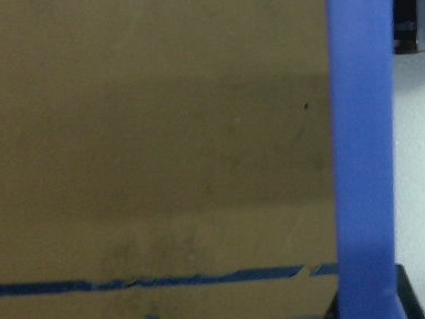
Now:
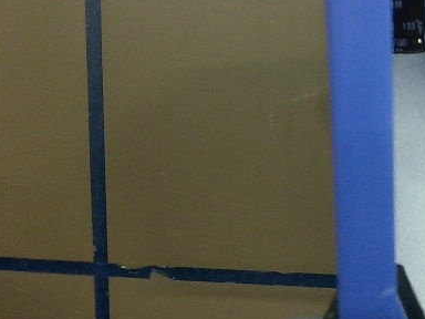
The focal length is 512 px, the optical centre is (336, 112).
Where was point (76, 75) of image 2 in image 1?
out of view
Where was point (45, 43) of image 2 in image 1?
out of view
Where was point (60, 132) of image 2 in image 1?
out of view
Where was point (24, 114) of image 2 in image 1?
out of view
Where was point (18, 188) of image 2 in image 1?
out of view
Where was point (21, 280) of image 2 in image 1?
out of view
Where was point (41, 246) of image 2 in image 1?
out of view
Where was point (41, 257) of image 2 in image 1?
out of view
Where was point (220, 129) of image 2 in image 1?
out of view
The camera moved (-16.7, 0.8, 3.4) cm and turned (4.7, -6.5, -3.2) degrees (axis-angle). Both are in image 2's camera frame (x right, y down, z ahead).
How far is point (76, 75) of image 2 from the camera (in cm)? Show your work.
In image 1: out of view, so can't triangulate
Depth ~ 32.6 cm
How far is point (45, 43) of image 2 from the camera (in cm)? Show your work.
In image 1: out of view, so can't triangulate
Depth ~ 32.4 cm
